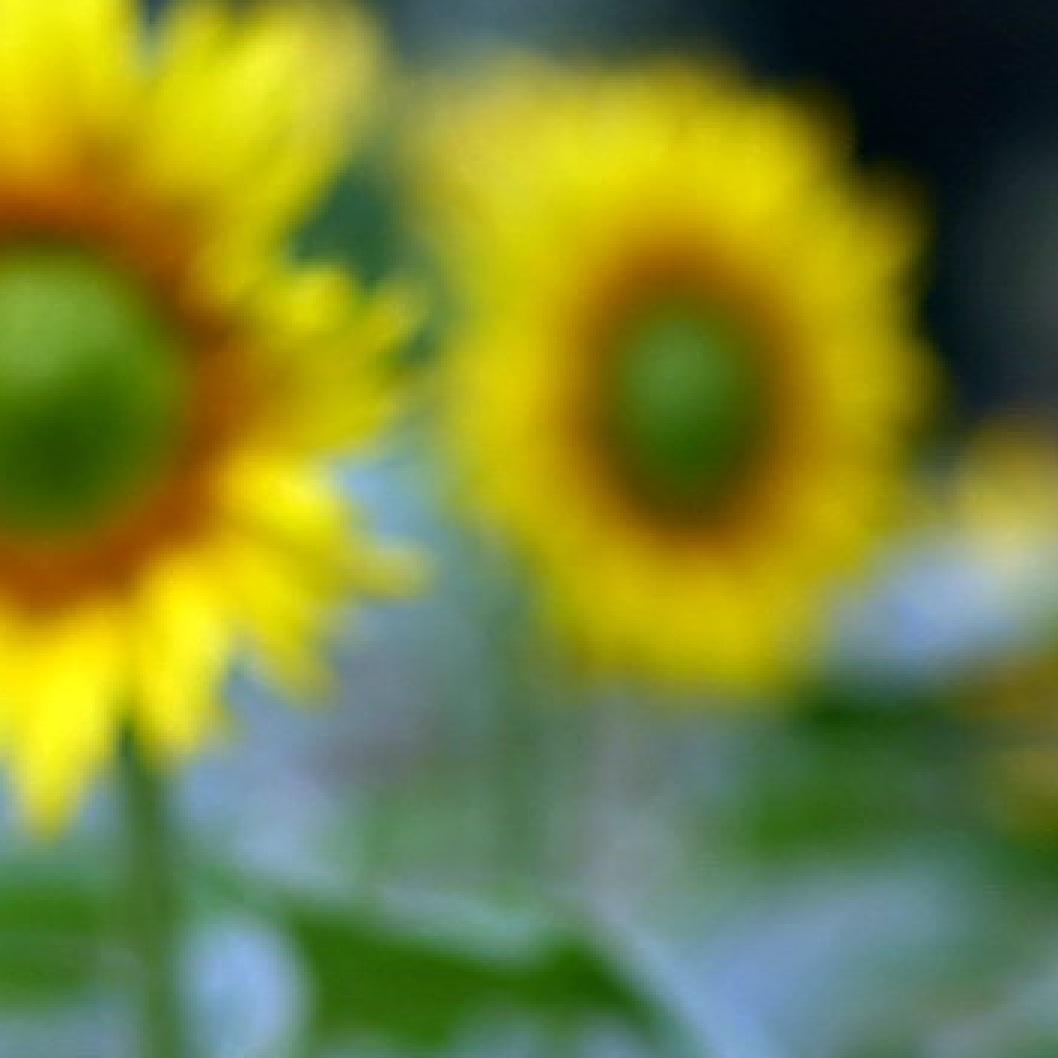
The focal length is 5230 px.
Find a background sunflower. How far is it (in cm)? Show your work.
Location: (672, 356)
Opposite edges: (591, 75), (761, 683)
Size in pixels = sqrt((761 - 591)^2 + (683 - 75)^2) = 631 px
Actual size ≈ 18.6 cm
Distance = focal length * actual size / size in pixels = 5230 * 18.6 / 631 = 154.2 cm
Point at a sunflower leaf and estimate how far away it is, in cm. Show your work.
Location: (451, 976)
Opposite edges: (245, 898), (669, 1008)
Size in pixels = sqrt((669 - 245)^2 + (1008 - 898)^2) = 438 px
Actual size ≈ 9.3 cm
Distance = focal length * actual size / size in pixels = 5230 * 9.3 / 438 = 111.0 cm
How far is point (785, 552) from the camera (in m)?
1.541
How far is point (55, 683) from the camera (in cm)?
115.3
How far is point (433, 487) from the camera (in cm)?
147.1
